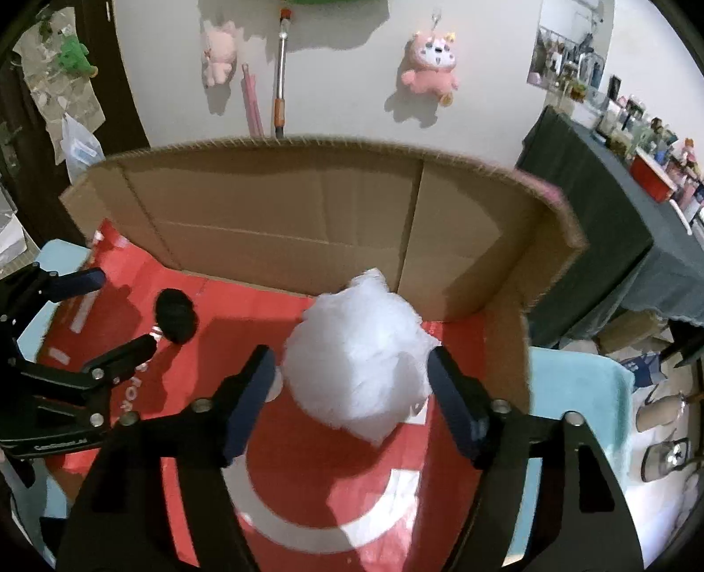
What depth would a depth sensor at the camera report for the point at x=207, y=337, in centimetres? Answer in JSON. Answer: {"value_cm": 20.1}
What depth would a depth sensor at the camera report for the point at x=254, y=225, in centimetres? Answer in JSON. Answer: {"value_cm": 16.4}
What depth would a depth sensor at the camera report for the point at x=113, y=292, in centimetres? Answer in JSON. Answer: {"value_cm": 19.0}
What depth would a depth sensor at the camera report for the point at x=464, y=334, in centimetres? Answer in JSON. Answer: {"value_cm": 19.2}
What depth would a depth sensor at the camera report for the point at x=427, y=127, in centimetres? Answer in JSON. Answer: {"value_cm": 83.5}
